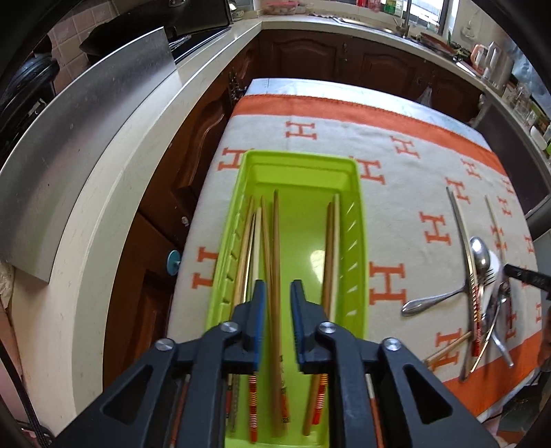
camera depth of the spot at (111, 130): 158 mm
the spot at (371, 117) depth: 309 mm
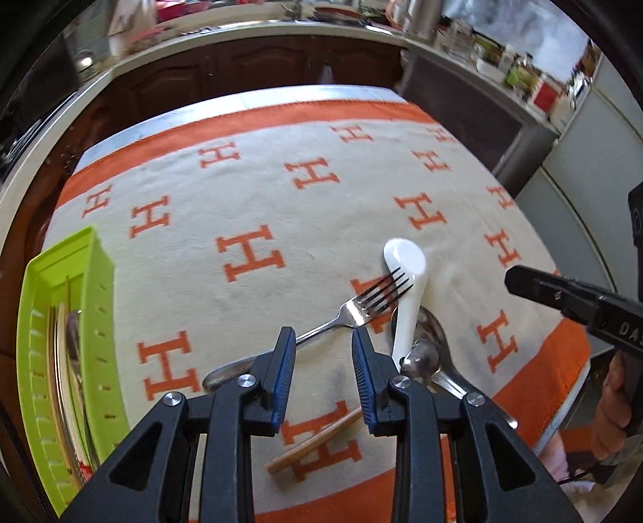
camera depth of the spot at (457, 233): 227 mm
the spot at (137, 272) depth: 171 mm
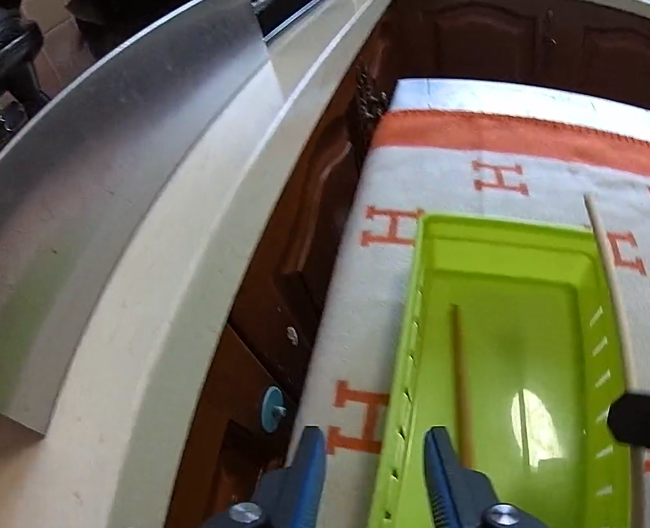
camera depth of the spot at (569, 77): 723 mm
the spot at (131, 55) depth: 183 mm
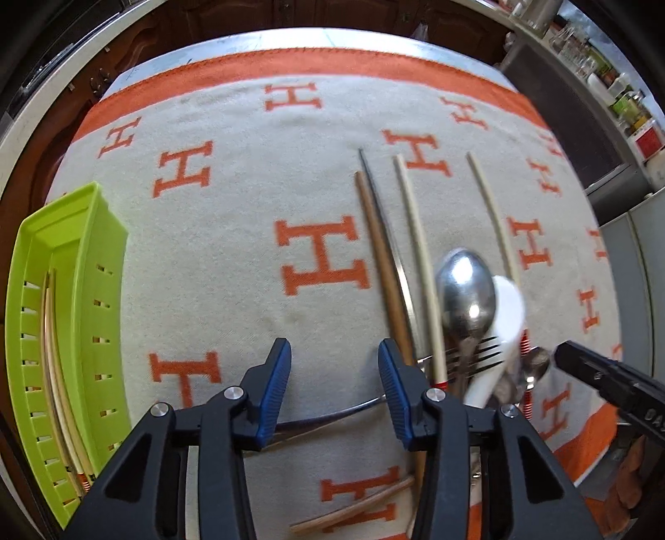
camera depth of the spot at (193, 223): 139 mm
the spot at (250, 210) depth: 144 mm
